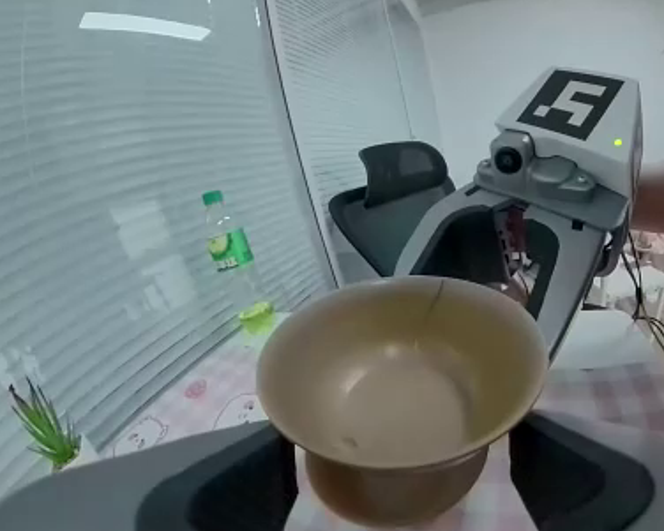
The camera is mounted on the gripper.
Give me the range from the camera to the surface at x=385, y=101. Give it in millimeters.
1213 millimeters
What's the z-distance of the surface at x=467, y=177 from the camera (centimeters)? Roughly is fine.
241 centimeters
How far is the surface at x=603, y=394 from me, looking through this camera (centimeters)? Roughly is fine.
13 centimeters
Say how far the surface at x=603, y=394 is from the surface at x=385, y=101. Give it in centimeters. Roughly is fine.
144 centimeters
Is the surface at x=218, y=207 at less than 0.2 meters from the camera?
no
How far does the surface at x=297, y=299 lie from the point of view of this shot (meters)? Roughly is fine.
0.68 meters
